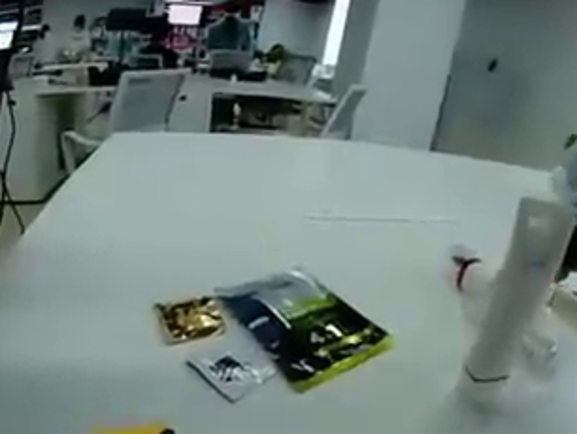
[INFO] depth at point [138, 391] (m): 0.288
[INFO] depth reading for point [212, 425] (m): 0.267
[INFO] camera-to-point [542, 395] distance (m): 0.295
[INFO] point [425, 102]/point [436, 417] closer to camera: point [436, 417]
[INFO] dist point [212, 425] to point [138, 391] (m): 0.070
